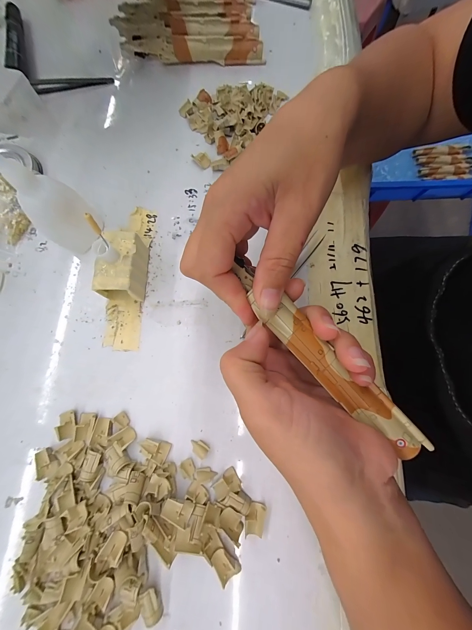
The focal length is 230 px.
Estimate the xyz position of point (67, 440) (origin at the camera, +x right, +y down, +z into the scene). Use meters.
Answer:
(-0.131, 0.097, 0.183)

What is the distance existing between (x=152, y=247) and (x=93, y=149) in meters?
0.14

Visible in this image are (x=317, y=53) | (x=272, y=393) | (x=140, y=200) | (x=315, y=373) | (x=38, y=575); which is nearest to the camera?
(x=272, y=393)

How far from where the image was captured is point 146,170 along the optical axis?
25.0 cm

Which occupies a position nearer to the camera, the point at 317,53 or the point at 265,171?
the point at 265,171

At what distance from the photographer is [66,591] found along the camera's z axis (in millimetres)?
150

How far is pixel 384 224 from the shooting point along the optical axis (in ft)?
3.70

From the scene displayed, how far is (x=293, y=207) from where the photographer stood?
110 millimetres

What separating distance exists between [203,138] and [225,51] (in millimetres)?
119

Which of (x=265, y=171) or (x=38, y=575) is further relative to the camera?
(x=38, y=575)

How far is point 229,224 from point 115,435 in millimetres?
178

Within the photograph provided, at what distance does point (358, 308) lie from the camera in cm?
20.8

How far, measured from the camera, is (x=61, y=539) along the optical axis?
0.525 feet

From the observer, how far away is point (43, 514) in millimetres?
169

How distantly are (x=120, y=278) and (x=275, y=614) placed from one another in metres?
0.26

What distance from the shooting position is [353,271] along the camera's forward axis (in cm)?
21.6

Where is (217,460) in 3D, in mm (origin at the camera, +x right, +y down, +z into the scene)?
(-14, 112, 180)

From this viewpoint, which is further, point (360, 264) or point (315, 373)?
point (360, 264)

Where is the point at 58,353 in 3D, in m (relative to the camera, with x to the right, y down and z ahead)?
(-0.153, 0.033, 0.203)

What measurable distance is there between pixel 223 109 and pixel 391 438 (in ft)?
1.10

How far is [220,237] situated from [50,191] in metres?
0.17

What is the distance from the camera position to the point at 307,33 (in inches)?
11.81

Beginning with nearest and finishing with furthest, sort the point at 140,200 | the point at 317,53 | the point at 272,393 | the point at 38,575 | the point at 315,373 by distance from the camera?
the point at 272,393 → the point at 315,373 → the point at 38,575 → the point at 140,200 → the point at 317,53
